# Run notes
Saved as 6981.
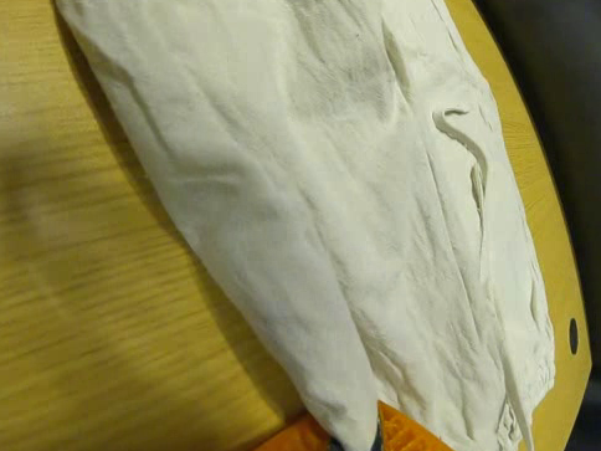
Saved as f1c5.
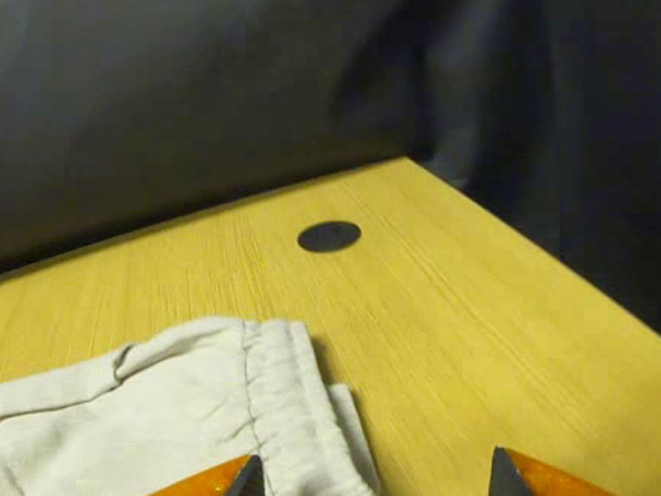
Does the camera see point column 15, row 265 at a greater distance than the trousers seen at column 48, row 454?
Yep

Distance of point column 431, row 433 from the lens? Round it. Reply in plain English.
Somewhere near 9 inches.

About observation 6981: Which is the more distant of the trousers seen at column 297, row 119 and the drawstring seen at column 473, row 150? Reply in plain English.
the drawstring

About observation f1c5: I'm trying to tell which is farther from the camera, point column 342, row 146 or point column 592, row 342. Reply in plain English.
Point column 342, row 146.

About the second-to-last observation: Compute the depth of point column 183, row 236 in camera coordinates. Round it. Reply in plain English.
Somewhere near 4 inches.

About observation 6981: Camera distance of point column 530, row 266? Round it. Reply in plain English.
Roughly 13 inches.

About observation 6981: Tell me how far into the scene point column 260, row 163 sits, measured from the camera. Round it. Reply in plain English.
Approximately 5 inches.

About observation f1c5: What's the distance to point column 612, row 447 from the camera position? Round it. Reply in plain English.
Around 7 inches.

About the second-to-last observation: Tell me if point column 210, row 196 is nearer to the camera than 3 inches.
Nope

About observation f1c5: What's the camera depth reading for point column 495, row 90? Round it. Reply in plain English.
Somewhere near 22 inches.

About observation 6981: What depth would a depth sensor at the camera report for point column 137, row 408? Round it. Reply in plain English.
Looks like 4 inches.

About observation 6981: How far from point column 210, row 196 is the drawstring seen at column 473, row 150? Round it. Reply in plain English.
Straight line: 10 inches.

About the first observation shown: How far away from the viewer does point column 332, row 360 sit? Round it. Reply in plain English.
Its depth is about 5 inches.

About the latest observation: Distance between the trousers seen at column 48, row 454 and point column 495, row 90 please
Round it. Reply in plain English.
Around 25 inches, point to point.

